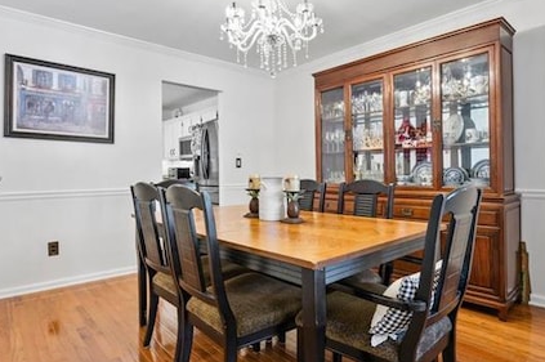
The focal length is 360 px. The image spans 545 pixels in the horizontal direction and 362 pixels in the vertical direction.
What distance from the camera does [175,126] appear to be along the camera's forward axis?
21.2ft

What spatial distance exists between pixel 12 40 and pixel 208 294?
296cm

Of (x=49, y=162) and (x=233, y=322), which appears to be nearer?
(x=233, y=322)

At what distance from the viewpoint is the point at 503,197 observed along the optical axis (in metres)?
2.49

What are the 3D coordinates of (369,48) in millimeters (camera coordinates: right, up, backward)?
(1035, 1418, -3811)

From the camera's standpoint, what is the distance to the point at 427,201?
2.84 m

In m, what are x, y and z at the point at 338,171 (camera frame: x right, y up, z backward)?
(0.69, 0.10, -3.74)

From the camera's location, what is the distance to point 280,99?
4887 mm

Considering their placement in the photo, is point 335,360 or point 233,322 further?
point 335,360

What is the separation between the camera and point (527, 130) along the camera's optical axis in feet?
8.90

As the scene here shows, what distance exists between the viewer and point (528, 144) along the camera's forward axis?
272 cm

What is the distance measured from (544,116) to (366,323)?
2.32 m

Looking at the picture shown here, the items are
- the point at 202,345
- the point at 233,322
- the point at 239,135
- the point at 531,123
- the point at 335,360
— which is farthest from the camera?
the point at 239,135

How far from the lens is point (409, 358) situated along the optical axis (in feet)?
3.98

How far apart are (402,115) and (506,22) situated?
3.23ft

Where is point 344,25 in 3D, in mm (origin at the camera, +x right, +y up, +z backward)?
(678, 1458, -3338)

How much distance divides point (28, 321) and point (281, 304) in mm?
2040

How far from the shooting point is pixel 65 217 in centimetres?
337

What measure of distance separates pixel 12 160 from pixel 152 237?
1.95 metres

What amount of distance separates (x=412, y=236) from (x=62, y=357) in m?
2.02

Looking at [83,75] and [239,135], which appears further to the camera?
[239,135]

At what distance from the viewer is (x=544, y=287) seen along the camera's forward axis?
8.77 ft

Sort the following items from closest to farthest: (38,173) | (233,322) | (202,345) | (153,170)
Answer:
(233,322) < (202,345) < (38,173) < (153,170)
